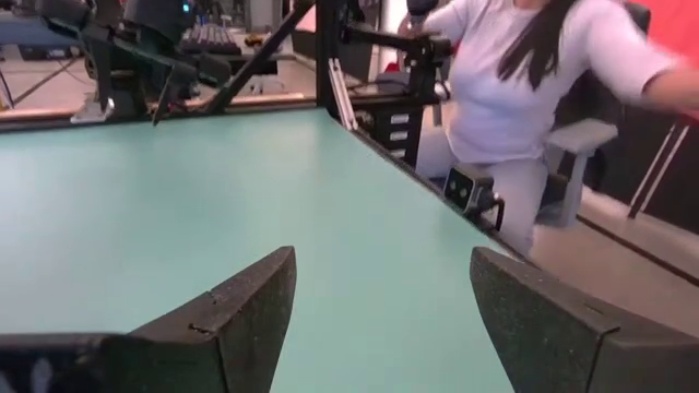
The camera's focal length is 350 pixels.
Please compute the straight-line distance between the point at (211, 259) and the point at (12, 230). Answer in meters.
About 0.20 meters
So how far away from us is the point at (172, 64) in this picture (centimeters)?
About 41 centimeters
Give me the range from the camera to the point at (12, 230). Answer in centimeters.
About 34 centimeters
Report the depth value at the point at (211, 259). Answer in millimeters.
About 316 millimeters
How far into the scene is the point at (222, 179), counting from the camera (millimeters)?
About 451 millimeters
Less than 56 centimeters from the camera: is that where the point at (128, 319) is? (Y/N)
Y
